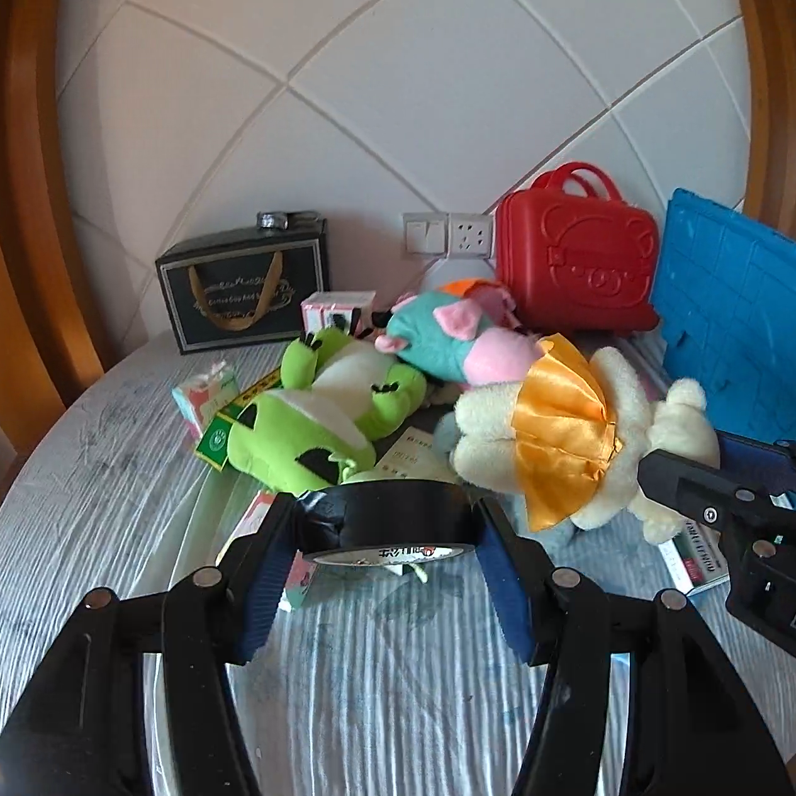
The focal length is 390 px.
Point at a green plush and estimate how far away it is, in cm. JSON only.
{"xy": [301, 436], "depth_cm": 31.6}
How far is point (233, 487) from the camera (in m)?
0.388
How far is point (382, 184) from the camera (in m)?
0.588
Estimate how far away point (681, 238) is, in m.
0.394
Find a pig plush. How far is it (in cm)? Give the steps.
Pixel: (445, 334)
Edge pixels: (442, 379), (479, 305)
Span in the image = sqrt((479 - 442)**2 + (379 - 305)**2) = 83 px
True span ~ 8.3 cm
Depth = focal length * true span / span in the image = 390 * 8.3 / 83 = 39.0 cm
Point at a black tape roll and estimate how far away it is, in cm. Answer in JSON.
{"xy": [371, 521], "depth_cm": 9.9}
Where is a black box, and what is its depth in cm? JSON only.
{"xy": [280, 263], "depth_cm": 55.1}
